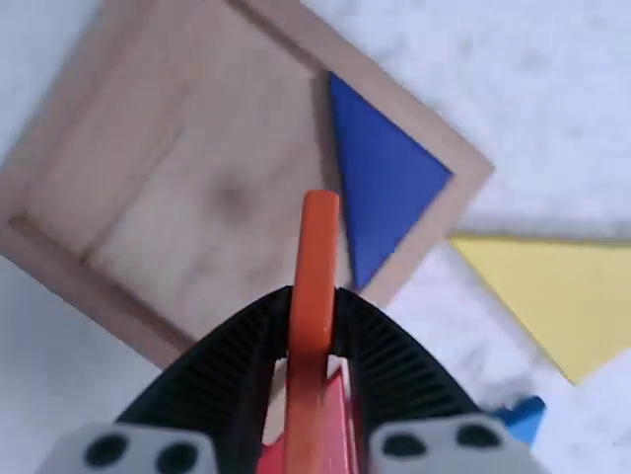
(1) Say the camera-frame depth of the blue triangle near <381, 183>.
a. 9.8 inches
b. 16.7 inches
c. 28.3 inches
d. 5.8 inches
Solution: d
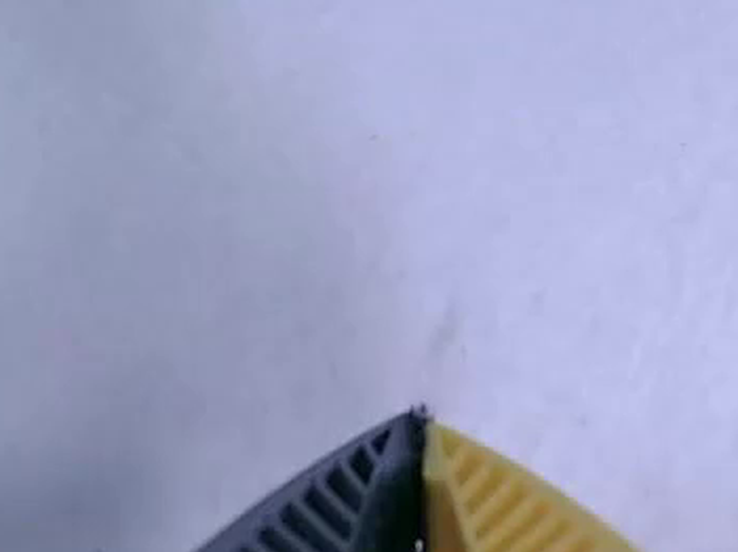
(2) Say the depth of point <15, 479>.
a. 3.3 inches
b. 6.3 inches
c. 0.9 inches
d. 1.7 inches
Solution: b
